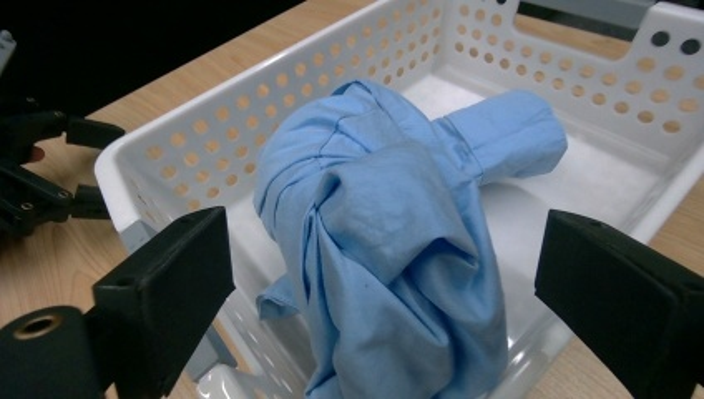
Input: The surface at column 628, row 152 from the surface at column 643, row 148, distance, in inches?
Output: The distance is about 0.3in.
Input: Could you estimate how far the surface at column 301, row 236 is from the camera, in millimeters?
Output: The surface at column 301, row 236 sits about 125mm away.
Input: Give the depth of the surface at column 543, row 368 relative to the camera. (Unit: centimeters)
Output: Approximately 10.0cm.
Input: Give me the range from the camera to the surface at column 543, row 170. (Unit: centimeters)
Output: It's about 21.2cm away.
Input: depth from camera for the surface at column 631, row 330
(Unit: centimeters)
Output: 6.7cm from the camera.
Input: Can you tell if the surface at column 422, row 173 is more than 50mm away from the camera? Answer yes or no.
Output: Yes
